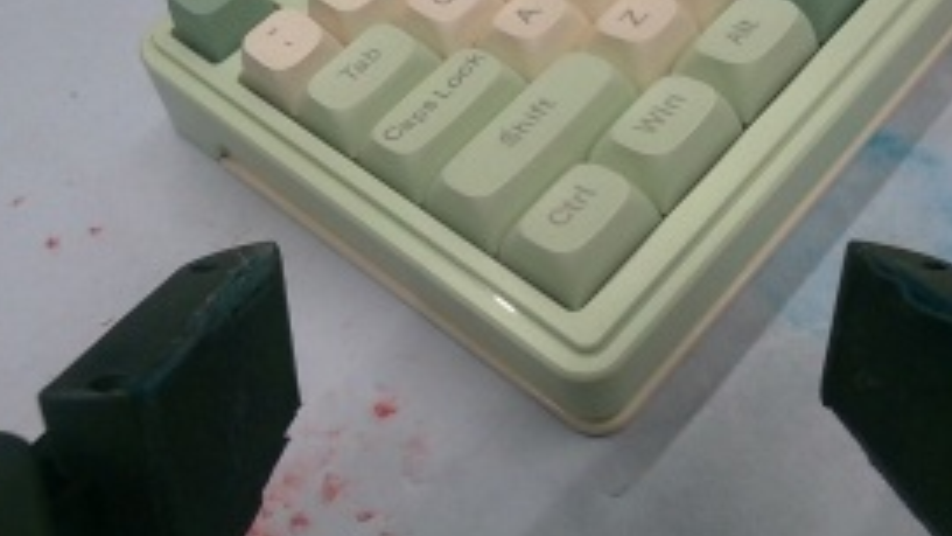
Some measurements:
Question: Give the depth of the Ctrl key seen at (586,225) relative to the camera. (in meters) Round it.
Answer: Close to 0.12 m.

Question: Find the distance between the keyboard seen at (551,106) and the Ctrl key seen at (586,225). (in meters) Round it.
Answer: Around 0.03 m, point to point.

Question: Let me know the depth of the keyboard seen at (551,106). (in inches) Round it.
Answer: Estimated at 5 in.

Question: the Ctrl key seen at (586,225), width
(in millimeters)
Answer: I'd estimate 22 mm.

